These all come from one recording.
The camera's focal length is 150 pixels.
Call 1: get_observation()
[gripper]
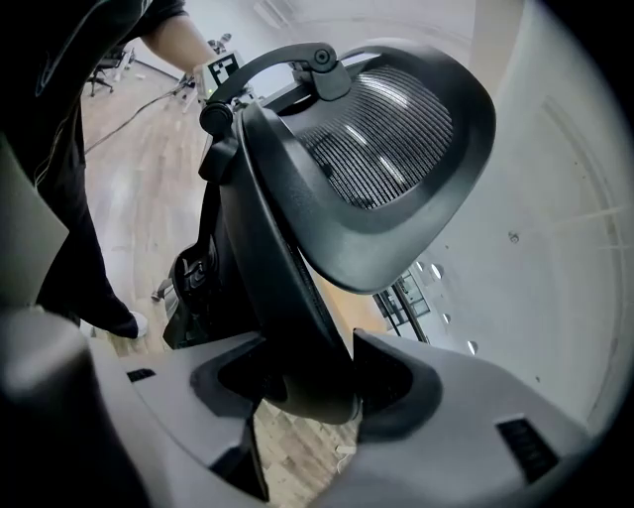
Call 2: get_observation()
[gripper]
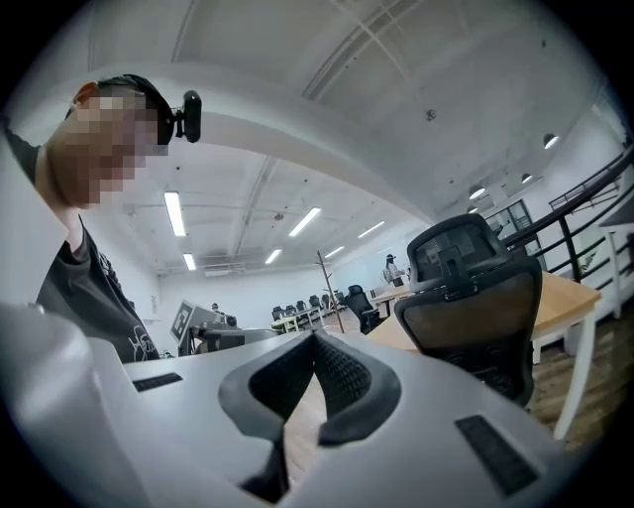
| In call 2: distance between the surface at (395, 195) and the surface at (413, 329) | 2.12 m |
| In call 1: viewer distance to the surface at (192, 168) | 1.25 m |
